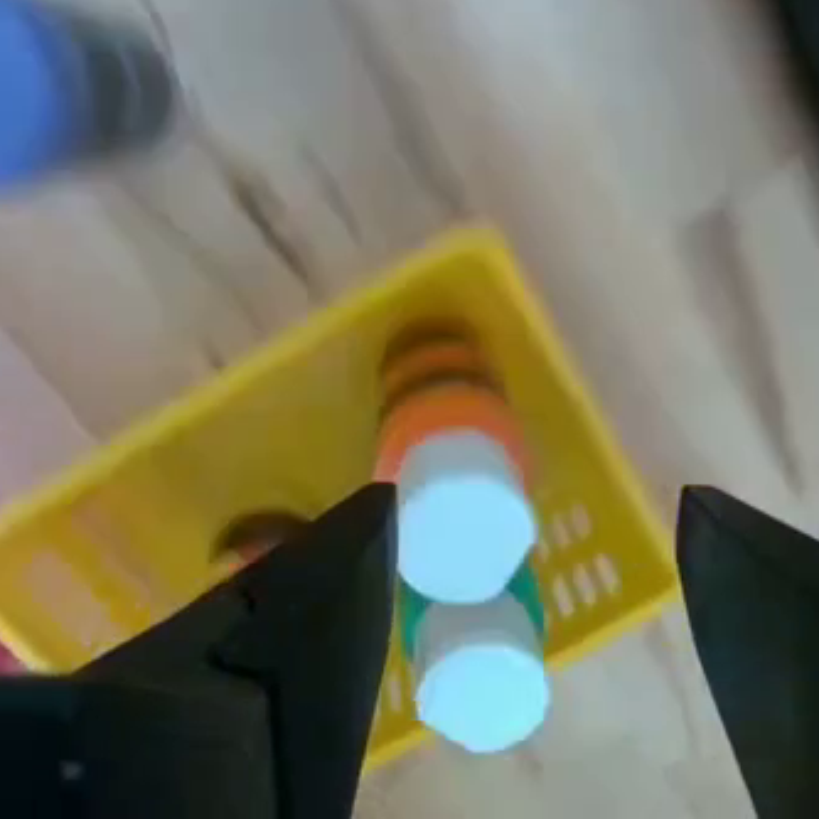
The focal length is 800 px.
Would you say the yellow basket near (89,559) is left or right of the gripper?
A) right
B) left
B
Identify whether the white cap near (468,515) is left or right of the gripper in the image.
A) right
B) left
B
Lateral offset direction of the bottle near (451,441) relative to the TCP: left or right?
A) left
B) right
A
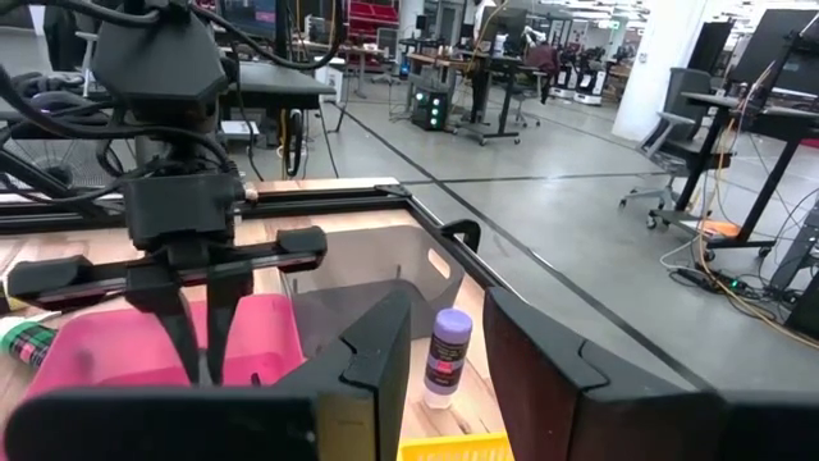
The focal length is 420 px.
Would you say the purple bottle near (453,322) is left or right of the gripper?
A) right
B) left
A
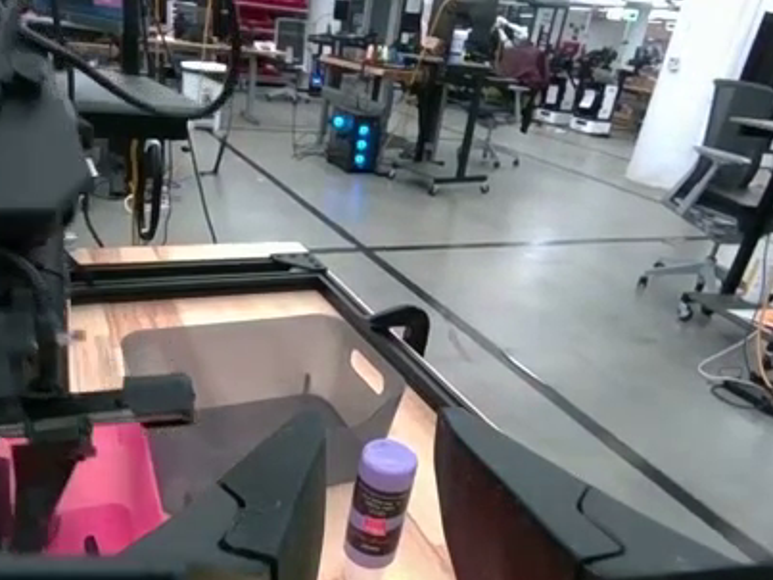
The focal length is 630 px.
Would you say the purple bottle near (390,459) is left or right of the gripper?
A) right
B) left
A
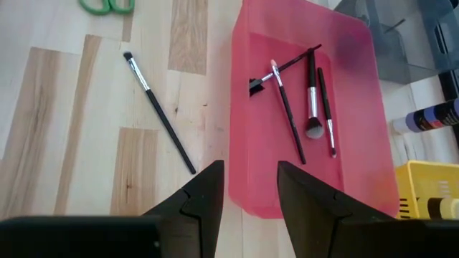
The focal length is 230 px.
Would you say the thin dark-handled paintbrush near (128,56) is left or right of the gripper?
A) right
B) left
B
